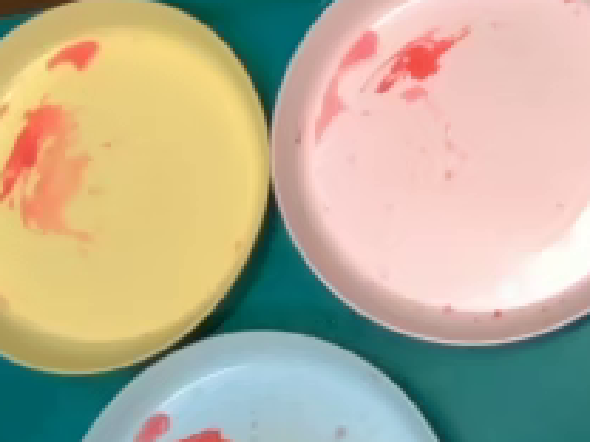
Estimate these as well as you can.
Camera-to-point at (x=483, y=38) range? 425 mm
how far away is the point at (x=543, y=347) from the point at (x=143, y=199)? 206 mm
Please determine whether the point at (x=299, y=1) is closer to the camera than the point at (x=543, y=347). no
